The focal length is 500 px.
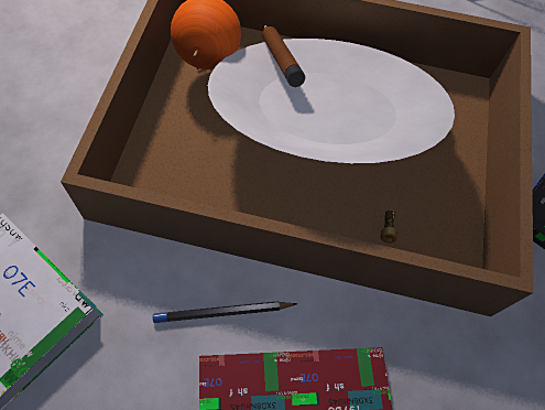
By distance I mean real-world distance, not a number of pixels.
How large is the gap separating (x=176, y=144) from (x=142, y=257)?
129 mm

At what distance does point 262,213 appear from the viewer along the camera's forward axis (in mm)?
505

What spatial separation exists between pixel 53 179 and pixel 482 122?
18.48 inches

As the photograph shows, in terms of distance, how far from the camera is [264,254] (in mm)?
465

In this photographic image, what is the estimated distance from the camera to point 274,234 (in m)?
0.421

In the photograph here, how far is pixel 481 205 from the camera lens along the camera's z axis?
1.726 ft

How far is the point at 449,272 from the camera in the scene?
41.2cm

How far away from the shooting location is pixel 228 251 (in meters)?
0.481

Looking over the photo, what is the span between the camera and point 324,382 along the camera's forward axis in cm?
42.5

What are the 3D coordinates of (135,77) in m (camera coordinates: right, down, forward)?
(-0.141, -0.131, 0.516)

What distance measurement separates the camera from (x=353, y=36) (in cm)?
59.4

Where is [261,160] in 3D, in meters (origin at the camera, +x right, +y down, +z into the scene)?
(-0.012, -0.047, 0.533)

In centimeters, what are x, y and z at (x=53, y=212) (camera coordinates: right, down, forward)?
(-21.7, 0.7, 49.3)

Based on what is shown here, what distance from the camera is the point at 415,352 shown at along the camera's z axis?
1.496 ft
